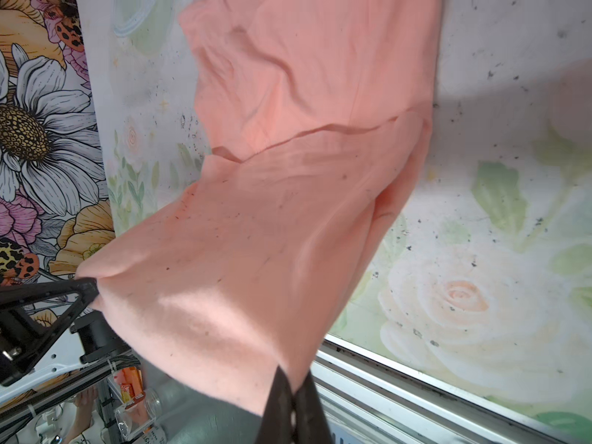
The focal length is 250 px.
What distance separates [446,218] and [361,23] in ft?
0.538

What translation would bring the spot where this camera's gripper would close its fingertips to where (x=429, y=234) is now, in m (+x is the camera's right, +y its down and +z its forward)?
(0.113, -0.044, 0.117)

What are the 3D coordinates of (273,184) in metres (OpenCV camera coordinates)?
(-0.022, -0.035, 0.251)

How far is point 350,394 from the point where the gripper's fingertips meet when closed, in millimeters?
241

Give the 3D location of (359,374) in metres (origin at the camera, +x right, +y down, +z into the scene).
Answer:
(0.071, 0.160, 0.272)

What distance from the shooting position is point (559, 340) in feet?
0.562

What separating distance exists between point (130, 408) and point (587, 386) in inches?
32.92

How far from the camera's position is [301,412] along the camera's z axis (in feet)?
0.218

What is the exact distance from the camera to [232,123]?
0.309 m

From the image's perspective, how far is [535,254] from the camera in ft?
0.564

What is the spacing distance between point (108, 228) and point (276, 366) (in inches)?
30.01

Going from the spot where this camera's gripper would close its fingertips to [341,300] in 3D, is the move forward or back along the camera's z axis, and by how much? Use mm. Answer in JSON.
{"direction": "forward", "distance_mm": 31}

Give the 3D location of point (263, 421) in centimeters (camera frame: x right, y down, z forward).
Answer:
(-0.9, 5.0, 6.4)

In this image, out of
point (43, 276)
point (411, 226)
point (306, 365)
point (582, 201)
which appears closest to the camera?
point (306, 365)

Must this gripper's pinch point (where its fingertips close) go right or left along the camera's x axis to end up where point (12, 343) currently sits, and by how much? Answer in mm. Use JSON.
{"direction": "left", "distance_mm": 231}

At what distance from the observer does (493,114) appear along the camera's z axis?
0.572ft

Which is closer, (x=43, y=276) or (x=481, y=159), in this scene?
(x=481, y=159)

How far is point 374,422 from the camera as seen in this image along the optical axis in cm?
26.9

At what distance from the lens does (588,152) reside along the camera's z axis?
0.500 ft

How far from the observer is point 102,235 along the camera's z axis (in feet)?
2.160

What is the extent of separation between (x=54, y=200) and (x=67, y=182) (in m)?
0.047

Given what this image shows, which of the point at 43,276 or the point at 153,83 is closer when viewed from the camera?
the point at 153,83

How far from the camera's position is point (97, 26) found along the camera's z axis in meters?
0.495

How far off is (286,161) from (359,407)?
27.0cm

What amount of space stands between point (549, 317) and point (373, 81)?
0.208m

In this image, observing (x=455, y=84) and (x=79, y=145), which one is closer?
(x=455, y=84)

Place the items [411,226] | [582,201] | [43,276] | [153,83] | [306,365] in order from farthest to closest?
[43,276], [153,83], [411,226], [582,201], [306,365]
